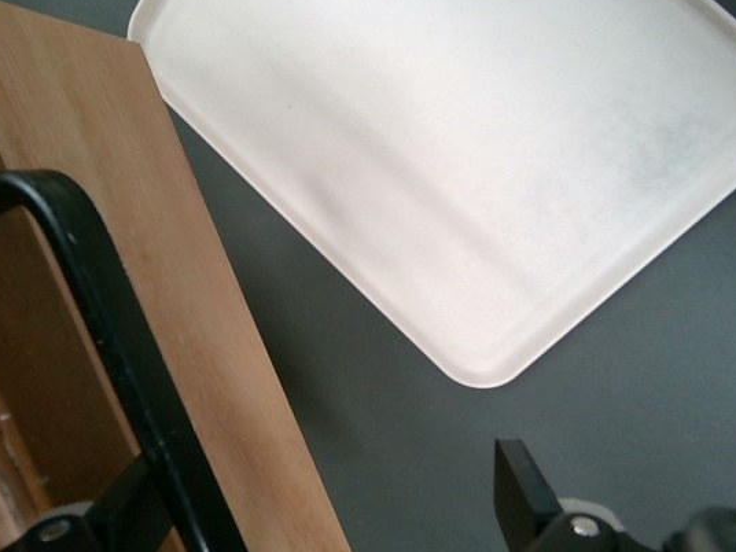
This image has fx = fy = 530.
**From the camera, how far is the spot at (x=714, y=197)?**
Roughly 31.0 cm

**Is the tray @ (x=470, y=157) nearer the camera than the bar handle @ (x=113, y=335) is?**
No

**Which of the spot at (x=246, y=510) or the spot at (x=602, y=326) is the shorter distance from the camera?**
The spot at (x=246, y=510)

